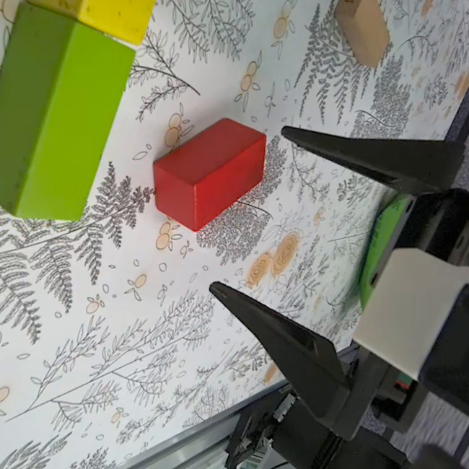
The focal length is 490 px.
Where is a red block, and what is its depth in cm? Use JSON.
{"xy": [207, 174], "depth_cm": 23.3}
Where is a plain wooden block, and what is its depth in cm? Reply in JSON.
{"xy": [361, 22], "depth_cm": 32.2}
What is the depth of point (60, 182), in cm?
16.4
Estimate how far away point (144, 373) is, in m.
0.314
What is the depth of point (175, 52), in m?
0.225
